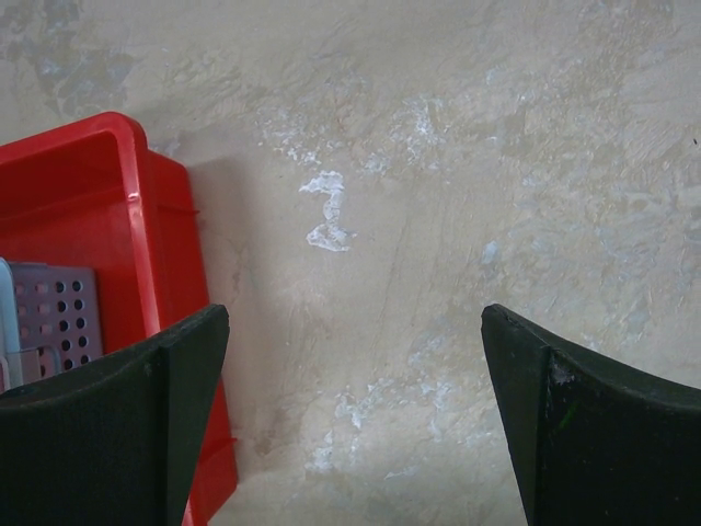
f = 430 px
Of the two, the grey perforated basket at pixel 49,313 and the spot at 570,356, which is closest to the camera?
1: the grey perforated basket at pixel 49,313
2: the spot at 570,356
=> 2
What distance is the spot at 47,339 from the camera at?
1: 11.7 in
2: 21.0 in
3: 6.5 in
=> 1
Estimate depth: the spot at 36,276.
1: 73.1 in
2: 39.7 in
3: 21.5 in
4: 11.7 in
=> 4
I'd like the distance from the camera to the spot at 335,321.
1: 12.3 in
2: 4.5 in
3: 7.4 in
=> 1
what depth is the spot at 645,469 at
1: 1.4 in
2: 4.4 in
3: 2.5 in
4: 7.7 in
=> 3
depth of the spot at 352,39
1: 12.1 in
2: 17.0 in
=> 1
